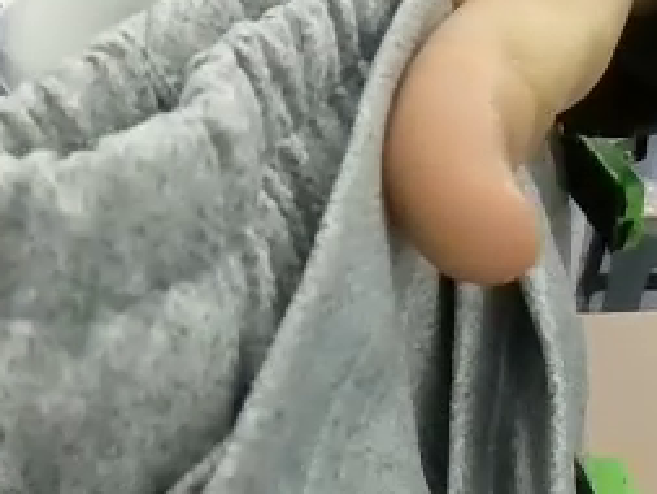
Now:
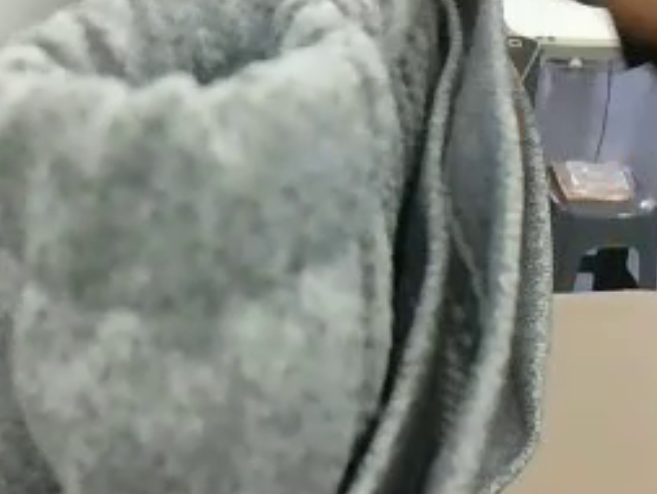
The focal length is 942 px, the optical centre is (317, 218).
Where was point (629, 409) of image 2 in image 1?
out of view
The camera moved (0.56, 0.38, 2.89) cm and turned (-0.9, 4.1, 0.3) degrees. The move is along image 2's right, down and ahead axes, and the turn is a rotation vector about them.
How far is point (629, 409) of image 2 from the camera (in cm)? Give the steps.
Match in image 1: out of view, so can't triangulate
Estimated depth ≈ 73.8 cm
